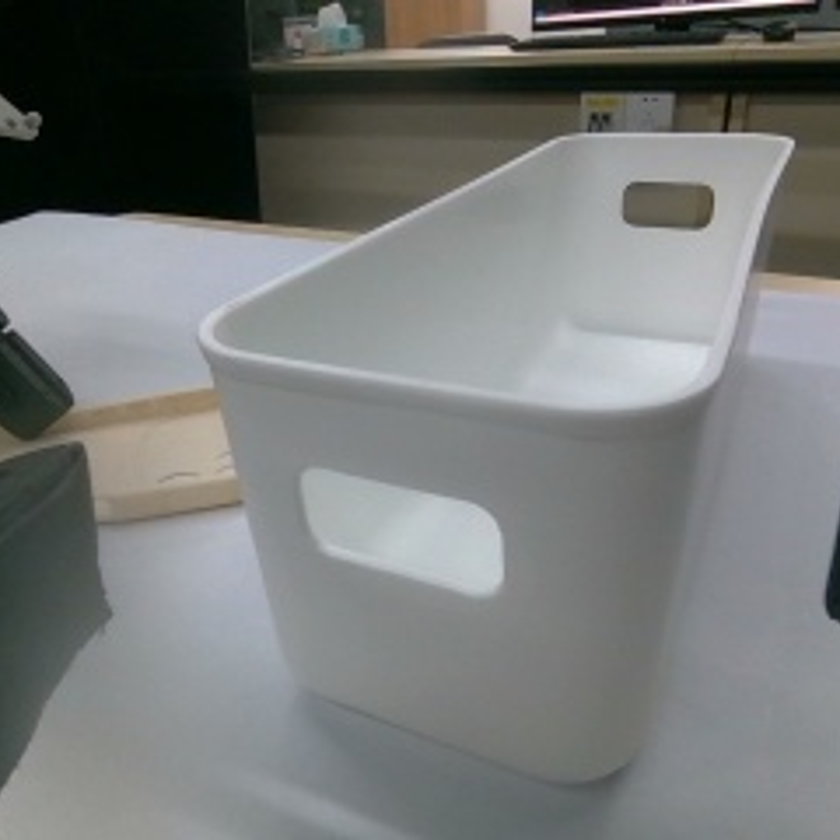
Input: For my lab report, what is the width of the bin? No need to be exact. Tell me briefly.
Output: About 89mm, judging by the image.
